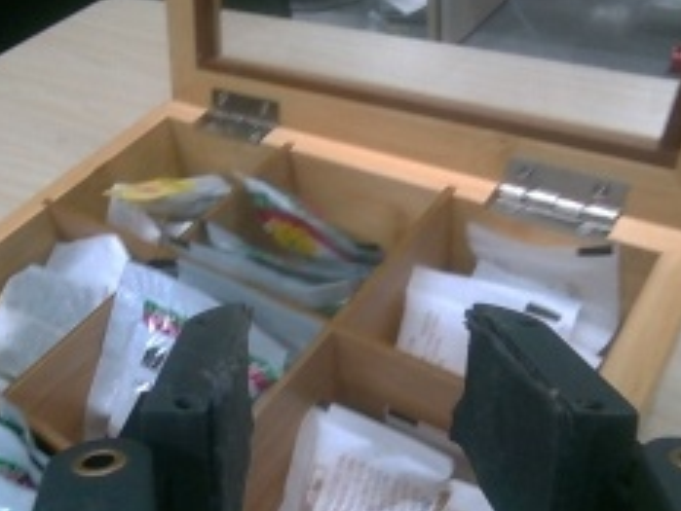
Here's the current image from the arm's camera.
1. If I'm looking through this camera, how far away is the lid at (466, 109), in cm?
Somewhere near 21.7 centimeters.
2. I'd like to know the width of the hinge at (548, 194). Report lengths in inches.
It's about 0.7 inches across.
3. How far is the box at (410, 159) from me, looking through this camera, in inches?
It's roughly 9.1 inches from the lens.
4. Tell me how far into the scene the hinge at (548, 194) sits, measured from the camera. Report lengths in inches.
I'd estimate 8.1 inches.
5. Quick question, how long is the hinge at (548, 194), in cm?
I'd put the hinge at (548, 194) at 3.6 centimeters.
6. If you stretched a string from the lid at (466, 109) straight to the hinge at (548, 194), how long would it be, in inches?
I get 1.6 inches.
